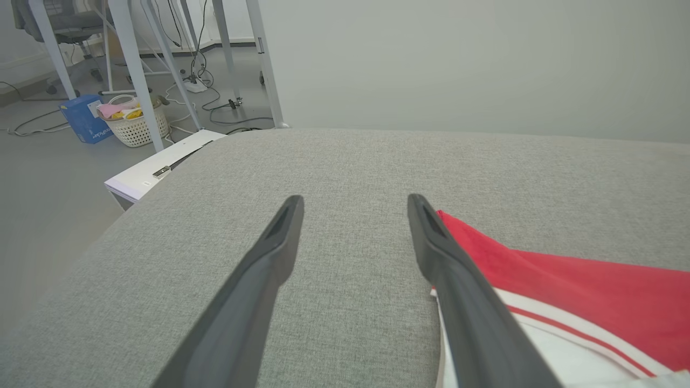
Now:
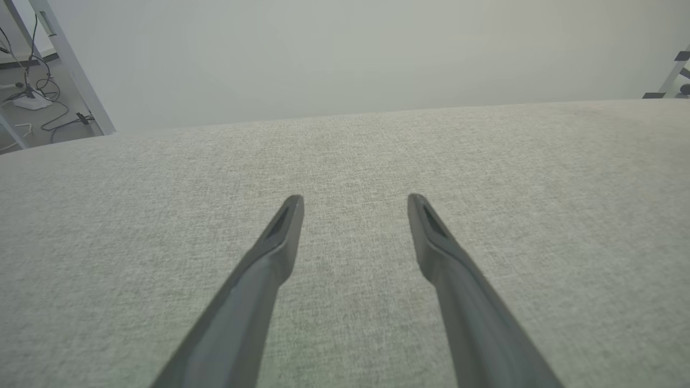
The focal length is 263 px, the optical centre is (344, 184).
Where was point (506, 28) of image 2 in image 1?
[619, 68]
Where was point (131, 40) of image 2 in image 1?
[309, 60]
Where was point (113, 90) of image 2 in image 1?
[287, 93]
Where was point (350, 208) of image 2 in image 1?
[480, 193]
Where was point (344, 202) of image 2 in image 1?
[477, 189]
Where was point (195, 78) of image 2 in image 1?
[345, 90]
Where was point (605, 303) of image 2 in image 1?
[626, 261]
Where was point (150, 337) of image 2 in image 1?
[392, 229]
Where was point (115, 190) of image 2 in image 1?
[342, 164]
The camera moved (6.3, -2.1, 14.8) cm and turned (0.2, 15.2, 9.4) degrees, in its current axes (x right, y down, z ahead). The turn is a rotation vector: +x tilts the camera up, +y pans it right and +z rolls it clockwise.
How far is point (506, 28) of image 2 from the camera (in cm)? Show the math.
In image 1: (619, 68)
Lens distortion: too large to triangulate
Depth by eye ≈ 44.2 cm
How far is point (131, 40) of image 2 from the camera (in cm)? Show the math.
In image 1: (309, 60)
Lens distortion: too large to triangulate
Depth by eye ≈ 40.3 cm
